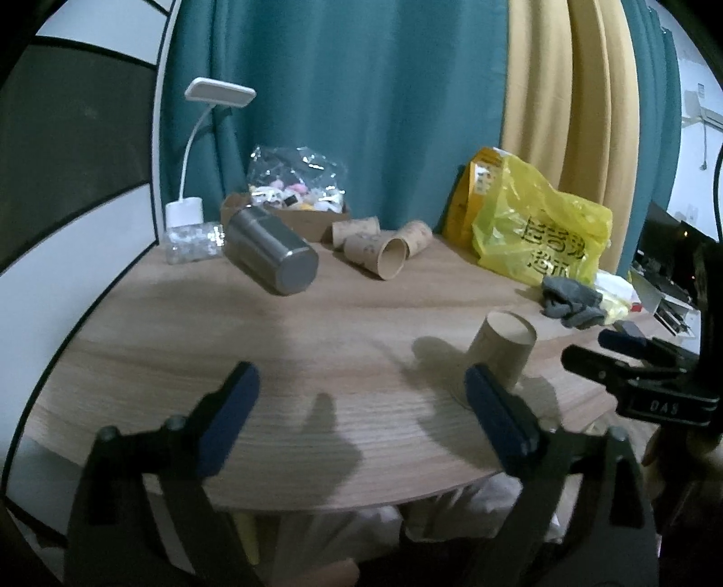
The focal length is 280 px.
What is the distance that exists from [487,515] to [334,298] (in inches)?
15.37

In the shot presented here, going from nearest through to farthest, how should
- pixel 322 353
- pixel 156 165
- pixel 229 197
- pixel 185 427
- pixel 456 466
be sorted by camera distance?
pixel 185 427 < pixel 456 466 < pixel 322 353 < pixel 156 165 < pixel 229 197

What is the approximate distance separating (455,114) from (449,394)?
0.616 m

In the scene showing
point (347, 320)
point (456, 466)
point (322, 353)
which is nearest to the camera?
point (456, 466)

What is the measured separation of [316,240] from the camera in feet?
1.784

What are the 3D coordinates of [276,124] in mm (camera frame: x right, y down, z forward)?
(-178, -364, 491)

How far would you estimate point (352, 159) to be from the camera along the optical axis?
598 millimetres

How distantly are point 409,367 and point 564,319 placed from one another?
33.0 cm

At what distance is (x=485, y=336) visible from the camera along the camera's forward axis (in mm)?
216

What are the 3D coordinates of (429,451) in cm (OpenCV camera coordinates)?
(5.6, 12.5, 19.1)

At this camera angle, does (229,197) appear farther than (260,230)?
Yes

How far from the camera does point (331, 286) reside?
0.402m

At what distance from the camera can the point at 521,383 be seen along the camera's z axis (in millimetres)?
266

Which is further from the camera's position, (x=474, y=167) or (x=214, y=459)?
(x=474, y=167)

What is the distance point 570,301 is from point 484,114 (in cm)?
51.7

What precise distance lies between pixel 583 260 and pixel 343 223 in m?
0.503

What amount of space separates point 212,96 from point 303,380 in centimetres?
47.4

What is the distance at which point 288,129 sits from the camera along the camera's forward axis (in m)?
0.502

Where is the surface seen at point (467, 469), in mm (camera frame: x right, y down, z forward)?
(85, 138, 176)

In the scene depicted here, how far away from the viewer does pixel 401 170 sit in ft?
2.027

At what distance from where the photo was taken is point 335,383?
0.246 m

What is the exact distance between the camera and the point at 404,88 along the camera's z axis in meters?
0.506
